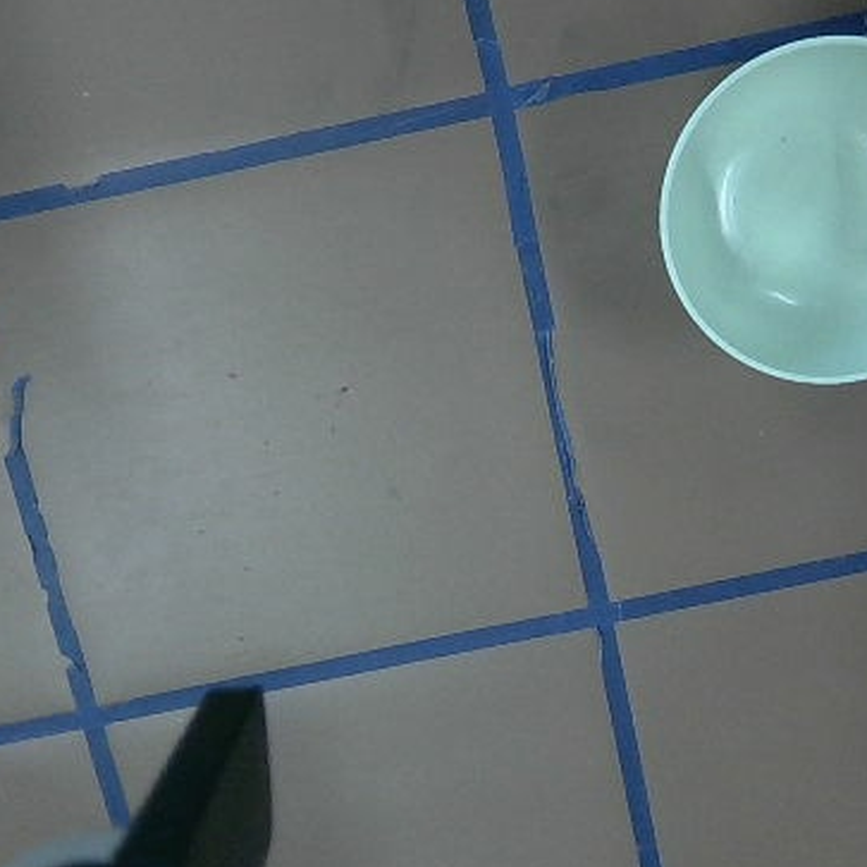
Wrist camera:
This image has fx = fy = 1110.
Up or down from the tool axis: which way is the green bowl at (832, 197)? Up
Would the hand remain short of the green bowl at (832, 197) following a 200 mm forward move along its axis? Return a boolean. True
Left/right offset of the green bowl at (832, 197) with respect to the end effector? 0.124 m right
